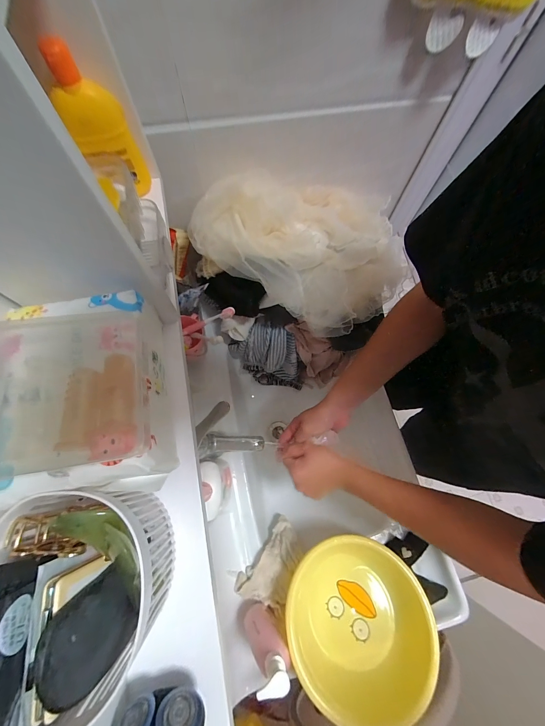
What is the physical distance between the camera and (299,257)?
48.1cm

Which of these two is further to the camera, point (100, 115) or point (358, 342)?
point (358, 342)

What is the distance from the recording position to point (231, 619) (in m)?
0.478

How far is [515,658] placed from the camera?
25.02 inches

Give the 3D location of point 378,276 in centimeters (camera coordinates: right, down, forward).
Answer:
(20.4, -16.5, 51.8)

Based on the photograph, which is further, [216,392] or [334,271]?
[216,392]

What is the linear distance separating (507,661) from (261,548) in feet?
2.192

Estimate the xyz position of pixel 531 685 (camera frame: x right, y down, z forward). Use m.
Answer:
(0.564, 0.701, 0.587)

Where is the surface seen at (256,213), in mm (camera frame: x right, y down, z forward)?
(-26, -246, 443)

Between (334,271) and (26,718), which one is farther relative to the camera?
(334,271)

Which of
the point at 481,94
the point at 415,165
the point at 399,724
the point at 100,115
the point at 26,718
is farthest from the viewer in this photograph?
the point at 415,165

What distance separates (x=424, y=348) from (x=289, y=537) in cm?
45.6

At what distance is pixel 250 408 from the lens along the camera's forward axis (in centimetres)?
71.0

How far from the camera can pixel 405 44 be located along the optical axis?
361 millimetres

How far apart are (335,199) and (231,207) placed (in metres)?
0.235

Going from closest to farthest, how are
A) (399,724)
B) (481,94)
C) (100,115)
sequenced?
1. (100,115)
2. (399,724)
3. (481,94)

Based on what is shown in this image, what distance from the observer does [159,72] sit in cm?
33.5

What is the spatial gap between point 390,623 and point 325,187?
2.676ft

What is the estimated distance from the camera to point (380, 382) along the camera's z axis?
1.569 ft

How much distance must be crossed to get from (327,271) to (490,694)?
96.6cm

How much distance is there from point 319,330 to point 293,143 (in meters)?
0.326

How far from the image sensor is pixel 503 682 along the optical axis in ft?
1.964

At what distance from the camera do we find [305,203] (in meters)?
0.534
